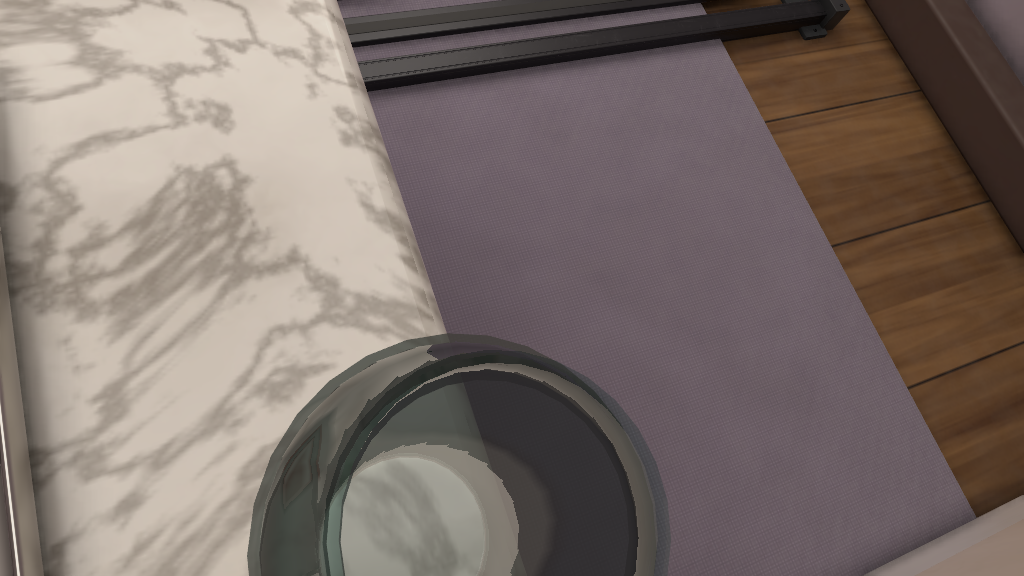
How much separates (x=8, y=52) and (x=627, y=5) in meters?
1.072

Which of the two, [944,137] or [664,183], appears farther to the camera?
[944,137]

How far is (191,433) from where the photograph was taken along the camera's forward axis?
0.426 metres

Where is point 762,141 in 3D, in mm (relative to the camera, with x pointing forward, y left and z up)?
(1250, -481, 281)

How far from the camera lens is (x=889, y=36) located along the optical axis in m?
1.450

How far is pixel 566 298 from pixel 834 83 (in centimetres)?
81.3

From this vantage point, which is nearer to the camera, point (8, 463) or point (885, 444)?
point (8, 463)

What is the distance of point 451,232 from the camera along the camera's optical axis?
1.040m

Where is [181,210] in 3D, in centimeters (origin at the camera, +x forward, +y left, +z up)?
(48.0, 24.3, 5.7)

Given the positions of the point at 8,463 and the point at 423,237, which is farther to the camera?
the point at 423,237

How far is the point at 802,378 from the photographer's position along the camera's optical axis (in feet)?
3.532

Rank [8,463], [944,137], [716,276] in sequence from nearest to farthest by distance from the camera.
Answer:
1. [8,463]
2. [716,276]
3. [944,137]

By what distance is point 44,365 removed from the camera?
1.387 feet

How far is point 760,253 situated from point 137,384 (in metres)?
1.004

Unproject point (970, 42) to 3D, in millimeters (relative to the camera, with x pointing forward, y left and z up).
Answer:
(1325, -933, 500)

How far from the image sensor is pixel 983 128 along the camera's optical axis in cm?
131.2

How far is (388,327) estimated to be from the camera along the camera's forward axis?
18.90 inches

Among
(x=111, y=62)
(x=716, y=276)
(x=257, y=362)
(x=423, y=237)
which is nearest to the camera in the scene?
(x=257, y=362)

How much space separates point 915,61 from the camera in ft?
4.621

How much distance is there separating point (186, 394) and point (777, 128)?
119.7 cm

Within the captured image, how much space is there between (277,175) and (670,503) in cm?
73.1

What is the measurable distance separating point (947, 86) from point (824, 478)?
0.898 metres

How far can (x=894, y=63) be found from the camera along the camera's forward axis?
4.705 ft
